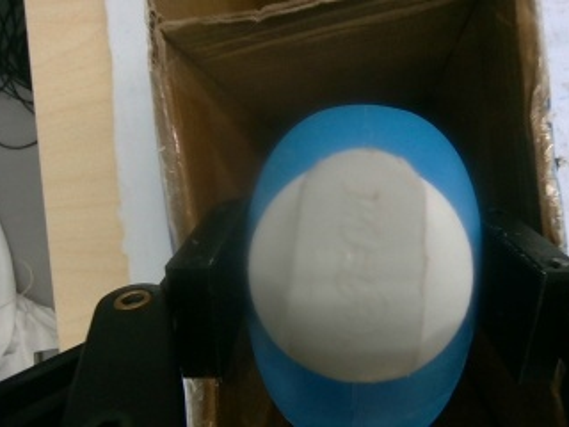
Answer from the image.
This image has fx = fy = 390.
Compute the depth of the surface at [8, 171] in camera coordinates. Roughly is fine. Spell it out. One thousand one hundred seventy-five millimetres.
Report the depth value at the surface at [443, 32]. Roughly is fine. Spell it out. One hundred twenty-six millimetres.
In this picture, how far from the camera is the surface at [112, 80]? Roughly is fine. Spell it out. Three hundred twenty-two millimetres.
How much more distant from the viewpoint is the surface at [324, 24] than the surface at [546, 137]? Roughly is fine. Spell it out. Twenty-eight millimetres.
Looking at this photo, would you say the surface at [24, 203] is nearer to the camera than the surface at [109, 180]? No.
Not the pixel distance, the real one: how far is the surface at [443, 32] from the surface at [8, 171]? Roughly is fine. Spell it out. One thousand three hundred fifty-one millimetres.
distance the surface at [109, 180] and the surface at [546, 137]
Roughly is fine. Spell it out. Three hundred ten millimetres.
